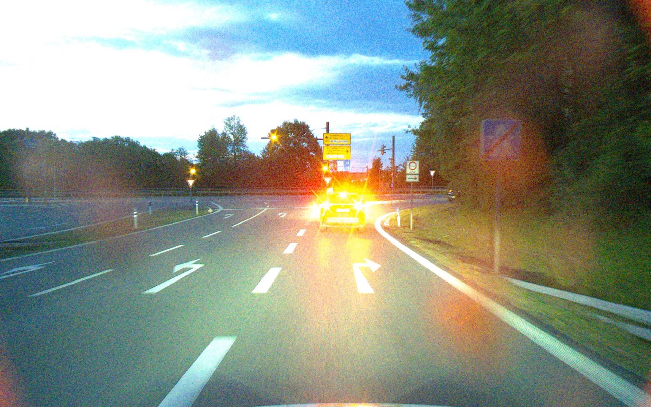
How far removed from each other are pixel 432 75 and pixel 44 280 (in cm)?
1404

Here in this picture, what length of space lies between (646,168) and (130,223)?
2710cm

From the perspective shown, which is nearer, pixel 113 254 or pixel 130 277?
pixel 130 277

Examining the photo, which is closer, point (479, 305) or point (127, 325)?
point (127, 325)

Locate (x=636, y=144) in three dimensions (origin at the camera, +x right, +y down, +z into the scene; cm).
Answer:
(684, -119, 1222)

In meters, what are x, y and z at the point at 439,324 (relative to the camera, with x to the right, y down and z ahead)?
(1.38, 1.50, 6.95)

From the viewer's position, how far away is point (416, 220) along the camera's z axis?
3277 cm

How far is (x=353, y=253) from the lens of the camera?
1513 cm

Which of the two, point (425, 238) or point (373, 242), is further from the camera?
point (425, 238)

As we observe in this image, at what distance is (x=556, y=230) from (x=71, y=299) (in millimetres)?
12258

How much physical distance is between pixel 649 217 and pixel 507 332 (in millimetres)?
7029

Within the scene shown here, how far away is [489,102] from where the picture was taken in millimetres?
15517

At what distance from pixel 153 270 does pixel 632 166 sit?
10948mm

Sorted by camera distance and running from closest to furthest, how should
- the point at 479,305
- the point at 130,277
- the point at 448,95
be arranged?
the point at 479,305 → the point at 130,277 → the point at 448,95

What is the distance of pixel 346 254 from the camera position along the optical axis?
14851mm

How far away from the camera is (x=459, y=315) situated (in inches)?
291

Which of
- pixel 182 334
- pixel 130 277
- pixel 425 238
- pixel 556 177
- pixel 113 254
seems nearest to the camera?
pixel 182 334

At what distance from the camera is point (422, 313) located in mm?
7475

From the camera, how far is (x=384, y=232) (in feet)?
77.2

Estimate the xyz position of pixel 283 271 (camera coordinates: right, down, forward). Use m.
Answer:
(-1.00, 1.44, 11.57)

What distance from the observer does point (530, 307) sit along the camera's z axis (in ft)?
26.4

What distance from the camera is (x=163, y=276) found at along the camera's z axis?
11.3m

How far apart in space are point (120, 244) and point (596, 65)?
1722 centimetres
